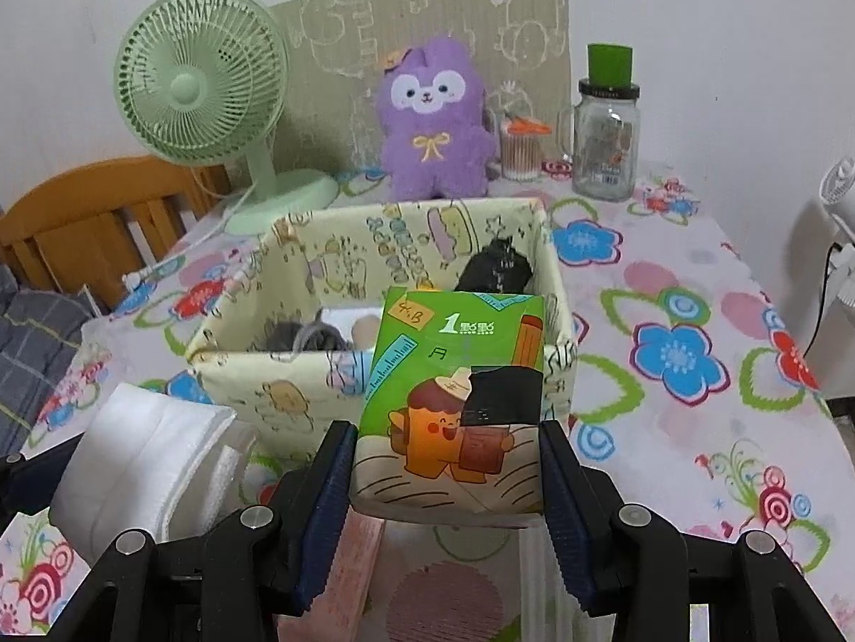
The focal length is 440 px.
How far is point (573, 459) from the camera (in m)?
0.10
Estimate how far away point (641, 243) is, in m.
0.41
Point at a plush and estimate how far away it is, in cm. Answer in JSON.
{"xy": [438, 149], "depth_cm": 47.6}
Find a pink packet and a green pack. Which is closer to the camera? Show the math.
Pink packet: at (319, 638), depth ~ 16.9 cm
Green pack: at (449, 419), depth ~ 11.2 cm
Depths: 11.2 < 16.9
Closer: green pack
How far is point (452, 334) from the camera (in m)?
0.13
